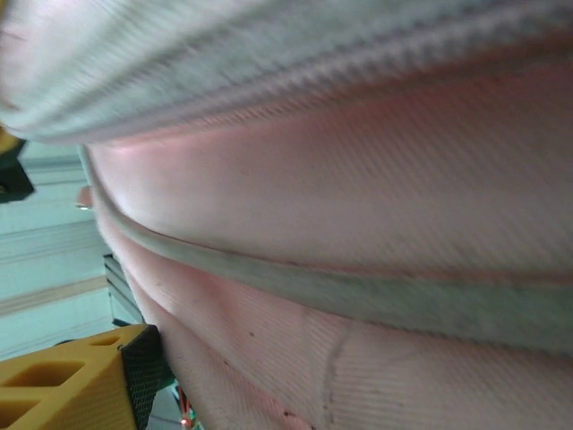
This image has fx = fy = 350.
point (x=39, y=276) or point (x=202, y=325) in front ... point (x=202, y=325)
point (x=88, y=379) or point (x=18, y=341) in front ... point (x=88, y=379)
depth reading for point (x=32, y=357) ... 3 inches
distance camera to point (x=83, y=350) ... 3 inches
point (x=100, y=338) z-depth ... 3 inches
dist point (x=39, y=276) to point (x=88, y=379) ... 25 inches
